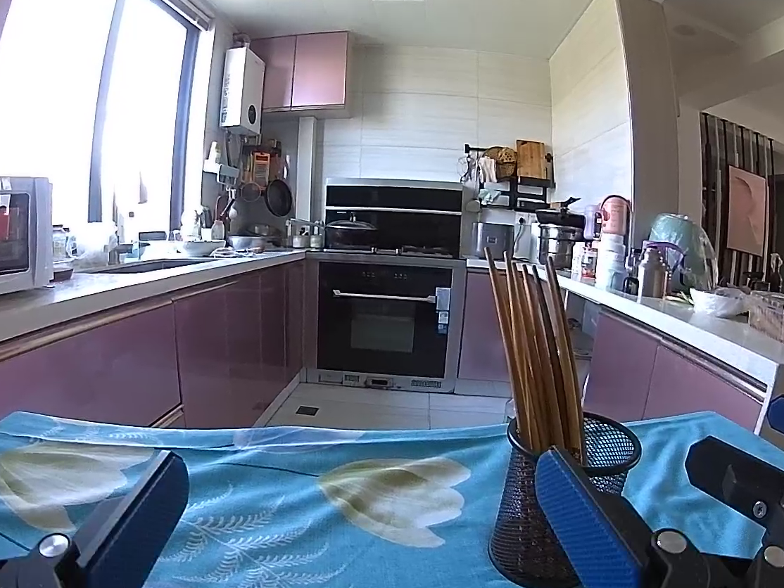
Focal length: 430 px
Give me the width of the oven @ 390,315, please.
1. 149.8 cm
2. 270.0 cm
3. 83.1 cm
3. 83.1 cm

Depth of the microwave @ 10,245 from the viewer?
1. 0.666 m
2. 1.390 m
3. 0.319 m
1. 0.666 m

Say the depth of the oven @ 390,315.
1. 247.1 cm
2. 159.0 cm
1. 247.1 cm

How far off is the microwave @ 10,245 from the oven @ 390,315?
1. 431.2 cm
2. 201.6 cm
2. 201.6 cm

